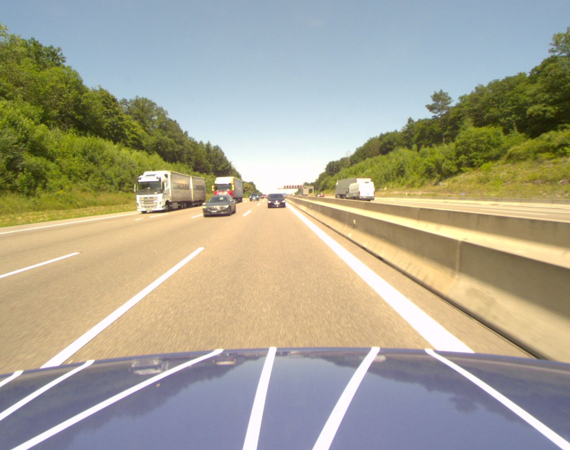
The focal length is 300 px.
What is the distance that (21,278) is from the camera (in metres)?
6.40

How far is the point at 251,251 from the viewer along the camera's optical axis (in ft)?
28.1

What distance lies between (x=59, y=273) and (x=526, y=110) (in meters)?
79.9

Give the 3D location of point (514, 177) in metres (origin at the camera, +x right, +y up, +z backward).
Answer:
(31.73, 6.76, -43.08)

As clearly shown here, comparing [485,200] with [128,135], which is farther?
[128,135]

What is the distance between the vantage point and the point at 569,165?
36580 millimetres

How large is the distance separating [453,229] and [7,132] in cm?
3487

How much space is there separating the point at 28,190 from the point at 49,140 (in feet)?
42.6

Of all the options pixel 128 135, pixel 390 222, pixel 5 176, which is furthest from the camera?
pixel 128 135

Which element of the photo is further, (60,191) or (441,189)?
(441,189)

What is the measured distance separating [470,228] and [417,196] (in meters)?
51.1

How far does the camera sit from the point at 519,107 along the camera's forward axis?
2520 inches

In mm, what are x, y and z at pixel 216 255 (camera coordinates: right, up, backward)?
(-1850, -798, -8188)

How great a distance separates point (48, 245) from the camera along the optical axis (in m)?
11.0

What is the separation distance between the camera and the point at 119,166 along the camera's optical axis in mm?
41982

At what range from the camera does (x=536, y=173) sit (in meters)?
40.0

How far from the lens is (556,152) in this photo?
40.7 metres

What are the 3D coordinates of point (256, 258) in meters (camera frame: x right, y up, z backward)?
(-0.73, -0.81, -7.77)

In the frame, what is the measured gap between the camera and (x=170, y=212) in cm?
2984

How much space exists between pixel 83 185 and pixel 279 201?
2262cm

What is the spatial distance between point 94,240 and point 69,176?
28073 mm

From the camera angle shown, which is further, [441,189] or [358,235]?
[441,189]

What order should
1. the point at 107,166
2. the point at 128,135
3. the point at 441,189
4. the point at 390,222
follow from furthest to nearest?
the point at 128,135, the point at 441,189, the point at 107,166, the point at 390,222
